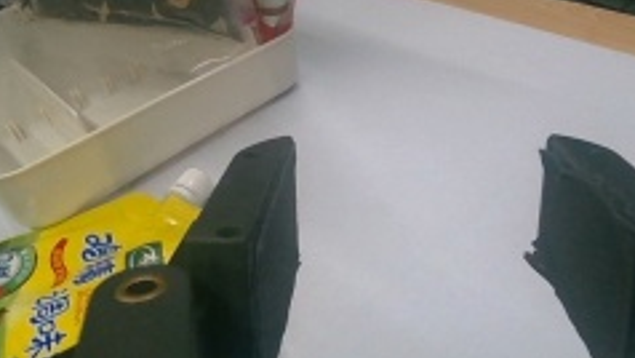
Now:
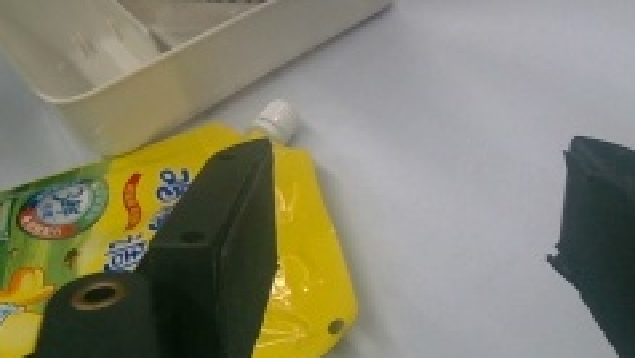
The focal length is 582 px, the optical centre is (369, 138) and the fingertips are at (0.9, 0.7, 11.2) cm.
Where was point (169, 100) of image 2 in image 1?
[95, 174]
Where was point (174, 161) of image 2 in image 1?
[99, 227]
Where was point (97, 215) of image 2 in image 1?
[25, 277]
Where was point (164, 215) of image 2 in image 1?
[87, 271]
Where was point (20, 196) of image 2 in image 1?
out of view
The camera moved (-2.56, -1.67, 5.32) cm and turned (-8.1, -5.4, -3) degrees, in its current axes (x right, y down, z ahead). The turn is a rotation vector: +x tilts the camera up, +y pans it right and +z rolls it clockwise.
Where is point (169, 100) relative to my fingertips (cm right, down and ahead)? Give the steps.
In image 1: (95, 174)
Lens distortion: small
Without the rotation = (95, 174) rotated by (8.1, 5.4, 3) degrees = (159, 79)
Disparity in y = 79 - 100 = -21 px
Pixels from centre = 79 - 138 = -59 px
Depth = (focal length * move down - pixels from centre * move ahead) / disparity = (582 * (-1.67) - (-59) * 5.32) / (-21) = (-971.94 - (-313.88)) / (-21) = -658.06 / (-21) = 31.3 cm
Right of the camera = (x - centre x) * depth / focal length = (169 - 369) * 31.3 / 582 = -10.8 cm
Down from the camera = (y - centre y) * depth / focal length = (100 - 138) * 31.3 / 582 = -2.0 cm
From the fingertips = (right, down, depth) - fingertips = (-10.8, -2.0, 31.3) - (0.9, 0.7, 11.2) = (-11.7, -2.7, 20.1) cm
Between the fingers? no
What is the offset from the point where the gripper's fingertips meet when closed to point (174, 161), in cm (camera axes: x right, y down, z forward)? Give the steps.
In image 1: (99, 227)
Lens distortion: small
Without the rotation = (99, 227) rotated by (8.1, 5.4, 3) degrees = (163, 130)
Disparity in y = 130 - 161 = -31 px
Pixels from centre = 130 - 138 = -8 px
Depth = (focal length * move down - pixels from centre * move ahead) / disparity = (582 * (-1.67) - (-8) * 5.32) / (-31) = (-971.94 - (-42.56)) / (-31) = -929.38 / (-31) = 30.0 cm
Right of the camera = (x - centre x) * depth / focal length = (174 - 369) * 30.0 / 582 = -10.1 cm
Down from the camera = (y - centre y) * depth / focal length = (161 - 138) * 30.0 / 582 = 1.2 cm
From the fingertips = (right, down, depth) - fingertips = (-10.1, 1.2, 30.0) - (0.9, 0.7, 11.2) = (-11.0, 0.5, 18.8) cm
Between the fingers? no
